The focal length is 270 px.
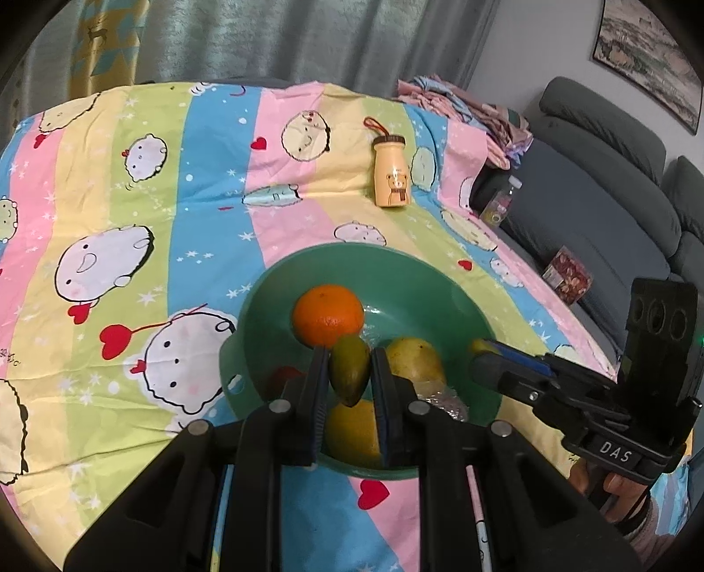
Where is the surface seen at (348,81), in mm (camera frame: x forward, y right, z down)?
(787, -18, -766)

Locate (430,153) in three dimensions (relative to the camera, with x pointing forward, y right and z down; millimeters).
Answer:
(573, 185, -322)

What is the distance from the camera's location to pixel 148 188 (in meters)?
0.316

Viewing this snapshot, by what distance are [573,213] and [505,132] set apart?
0.297 m

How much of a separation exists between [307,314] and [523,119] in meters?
1.146

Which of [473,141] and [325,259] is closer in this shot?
[325,259]

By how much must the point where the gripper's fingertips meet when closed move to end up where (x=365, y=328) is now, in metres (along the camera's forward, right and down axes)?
(0.148, 0.014, 0.007)

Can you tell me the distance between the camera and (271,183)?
1.398 feet

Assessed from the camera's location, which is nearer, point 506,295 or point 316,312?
point 316,312

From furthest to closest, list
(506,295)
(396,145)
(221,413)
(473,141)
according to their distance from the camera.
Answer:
(473,141)
(396,145)
(506,295)
(221,413)

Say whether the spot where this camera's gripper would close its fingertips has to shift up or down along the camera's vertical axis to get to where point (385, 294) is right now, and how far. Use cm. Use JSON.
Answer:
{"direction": "up", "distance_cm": 2.8}

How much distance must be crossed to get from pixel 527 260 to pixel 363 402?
0.659m

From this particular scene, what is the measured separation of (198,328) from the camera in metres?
0.227

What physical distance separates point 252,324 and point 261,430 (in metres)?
0.127

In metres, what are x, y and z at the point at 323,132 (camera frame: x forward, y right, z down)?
(0.424, -0.053, -0.278)

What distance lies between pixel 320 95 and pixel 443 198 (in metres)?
0.415

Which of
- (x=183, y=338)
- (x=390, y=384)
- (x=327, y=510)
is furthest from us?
(x=183, y=338)

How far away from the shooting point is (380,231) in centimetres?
42.7

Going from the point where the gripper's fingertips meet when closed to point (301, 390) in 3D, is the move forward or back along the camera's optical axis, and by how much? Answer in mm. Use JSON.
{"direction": "back", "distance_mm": 41}

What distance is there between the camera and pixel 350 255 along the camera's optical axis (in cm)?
25.9

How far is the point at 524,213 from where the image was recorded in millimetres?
627

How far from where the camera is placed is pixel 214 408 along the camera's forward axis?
0.589 feet

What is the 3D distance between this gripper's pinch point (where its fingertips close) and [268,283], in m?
0.104

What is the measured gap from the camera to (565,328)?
1.367ft

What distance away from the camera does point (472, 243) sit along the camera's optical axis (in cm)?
52.7

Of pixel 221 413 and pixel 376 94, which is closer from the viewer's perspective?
pixel 221 413

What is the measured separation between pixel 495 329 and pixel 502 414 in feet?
0.425
